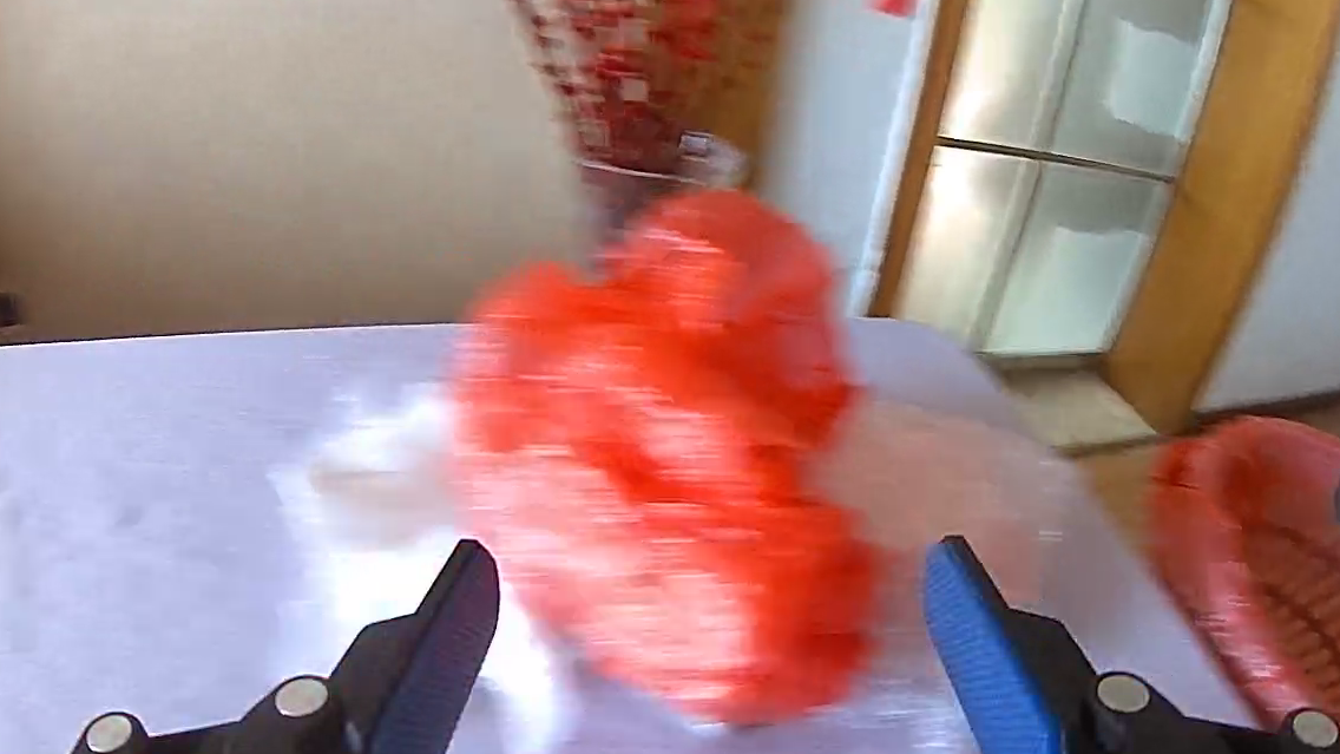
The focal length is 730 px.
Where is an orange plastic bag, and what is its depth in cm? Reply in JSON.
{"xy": [643, 417], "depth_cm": 17.5}
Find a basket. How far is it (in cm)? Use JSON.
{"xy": [1305, 614], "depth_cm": 38.5}
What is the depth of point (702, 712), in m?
0.170
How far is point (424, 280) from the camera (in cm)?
87.6
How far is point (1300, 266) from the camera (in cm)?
134.2
